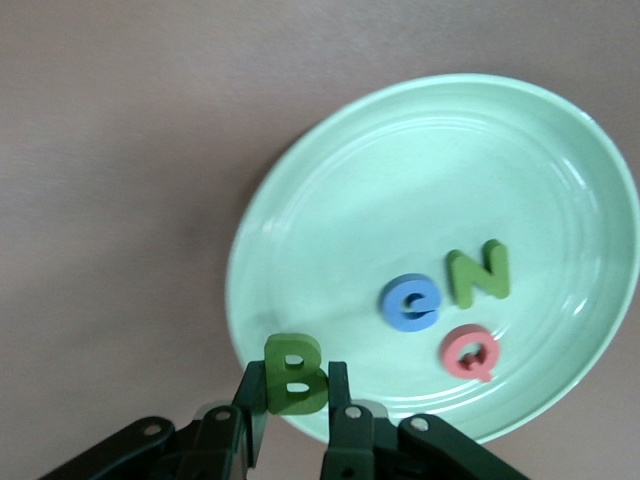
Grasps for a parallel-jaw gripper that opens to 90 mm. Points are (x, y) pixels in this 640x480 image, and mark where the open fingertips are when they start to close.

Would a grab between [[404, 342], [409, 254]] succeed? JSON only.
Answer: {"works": true}

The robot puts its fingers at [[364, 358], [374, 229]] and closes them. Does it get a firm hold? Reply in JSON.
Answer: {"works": false, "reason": "slips"}

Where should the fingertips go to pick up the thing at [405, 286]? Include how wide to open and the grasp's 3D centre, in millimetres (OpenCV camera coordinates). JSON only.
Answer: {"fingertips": [[392, 341], [423, 254]], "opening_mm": 53, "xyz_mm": [45, 31, 205]}

